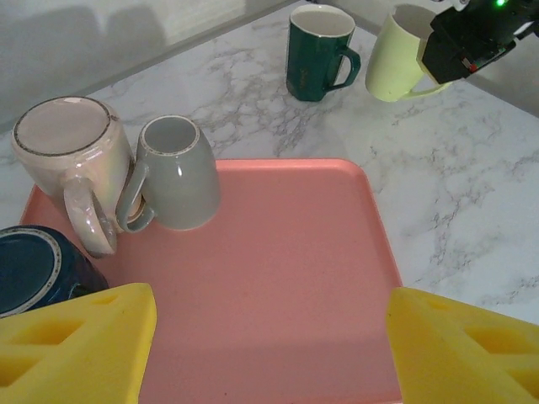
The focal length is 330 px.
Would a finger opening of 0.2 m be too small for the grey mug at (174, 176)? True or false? False.
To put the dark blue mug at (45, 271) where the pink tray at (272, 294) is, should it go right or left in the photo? Right.
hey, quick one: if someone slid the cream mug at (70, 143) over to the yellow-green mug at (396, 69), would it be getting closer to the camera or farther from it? Farther.
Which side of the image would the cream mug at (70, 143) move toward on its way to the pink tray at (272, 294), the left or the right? Right.
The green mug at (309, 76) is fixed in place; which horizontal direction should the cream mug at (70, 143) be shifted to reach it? Right.
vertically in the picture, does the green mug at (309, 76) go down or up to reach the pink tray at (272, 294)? Down.
